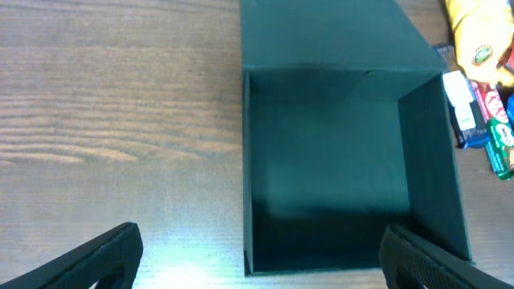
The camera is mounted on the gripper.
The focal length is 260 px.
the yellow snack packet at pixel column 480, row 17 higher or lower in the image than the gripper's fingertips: higher
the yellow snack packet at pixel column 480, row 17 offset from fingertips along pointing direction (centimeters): 28.6
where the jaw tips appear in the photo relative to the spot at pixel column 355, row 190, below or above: below
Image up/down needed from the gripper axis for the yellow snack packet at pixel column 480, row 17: up
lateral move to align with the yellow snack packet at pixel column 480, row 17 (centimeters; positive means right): 27.4
